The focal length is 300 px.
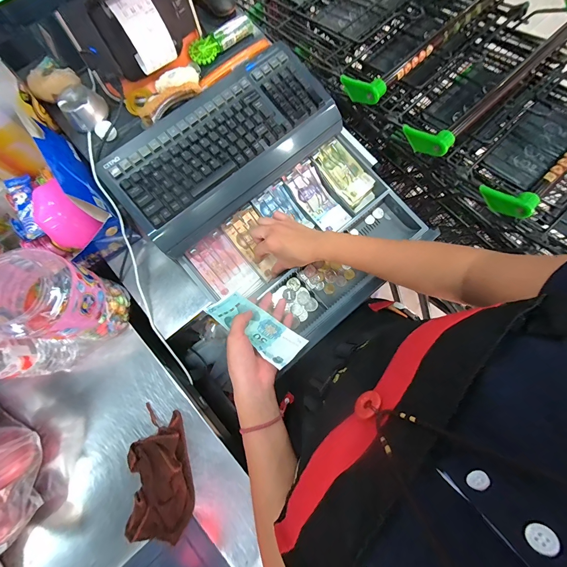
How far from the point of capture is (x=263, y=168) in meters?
0.536

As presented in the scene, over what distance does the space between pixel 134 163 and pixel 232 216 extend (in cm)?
17.6

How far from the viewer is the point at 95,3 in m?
0.416

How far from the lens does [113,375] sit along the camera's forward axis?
564 mm

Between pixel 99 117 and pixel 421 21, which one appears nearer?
pixel 99 117

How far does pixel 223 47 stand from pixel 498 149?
0.610m

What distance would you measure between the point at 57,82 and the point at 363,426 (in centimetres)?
67.6

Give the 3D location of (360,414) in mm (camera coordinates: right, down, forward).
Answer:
(67, 115, 263)

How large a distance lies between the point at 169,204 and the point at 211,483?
1.601ft

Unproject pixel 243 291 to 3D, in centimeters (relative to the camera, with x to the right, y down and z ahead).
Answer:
(-7.5, 1.5, 55.9)

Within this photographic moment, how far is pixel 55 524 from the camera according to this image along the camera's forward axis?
0.574 metres

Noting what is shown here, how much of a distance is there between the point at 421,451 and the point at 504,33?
1.017m

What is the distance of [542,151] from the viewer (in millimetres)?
662

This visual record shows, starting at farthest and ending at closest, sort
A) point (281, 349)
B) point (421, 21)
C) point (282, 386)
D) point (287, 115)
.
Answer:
point (421, 21) → point (287, 115) → point (282, 386) → point (281, 349)

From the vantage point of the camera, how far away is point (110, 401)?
559 mm

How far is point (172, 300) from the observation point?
59.7 cm

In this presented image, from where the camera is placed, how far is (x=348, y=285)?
532 mm

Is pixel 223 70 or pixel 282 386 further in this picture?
pixel 223 70

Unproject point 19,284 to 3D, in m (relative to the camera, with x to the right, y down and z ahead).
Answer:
(-0.404, 0.001, 0.460)

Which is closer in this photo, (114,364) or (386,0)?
(114,364)

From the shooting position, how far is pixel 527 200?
0.509 metres

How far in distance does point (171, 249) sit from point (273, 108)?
11.94 inches

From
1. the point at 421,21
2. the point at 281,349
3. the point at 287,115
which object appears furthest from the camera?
the point at 421,21
